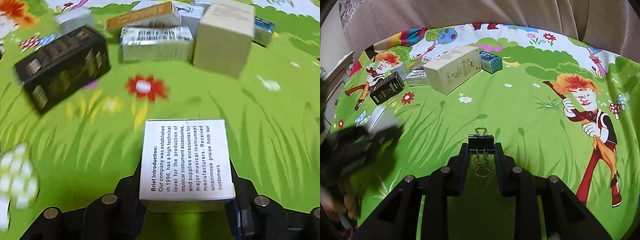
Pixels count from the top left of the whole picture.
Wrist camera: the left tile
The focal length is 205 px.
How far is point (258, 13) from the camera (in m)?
0.344
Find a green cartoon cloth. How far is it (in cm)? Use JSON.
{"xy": [271, 117], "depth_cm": 16.8}
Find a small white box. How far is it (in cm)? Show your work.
Position in the image: (186, 160)
Endpoints: (141, 160), (230, 160)
Size in the image = 230 - 141 = 89 px
Real size ~ 4.0 cm
Depth = focal length * real size / size in the image = 205 * 4.0 / 89 = 9.2 cm
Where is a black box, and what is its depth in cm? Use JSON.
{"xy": [62, 67], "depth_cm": 13.7}
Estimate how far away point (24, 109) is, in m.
0.144
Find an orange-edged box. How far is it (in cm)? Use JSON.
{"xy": [143, 16], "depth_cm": 19.3}
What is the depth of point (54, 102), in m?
0.148
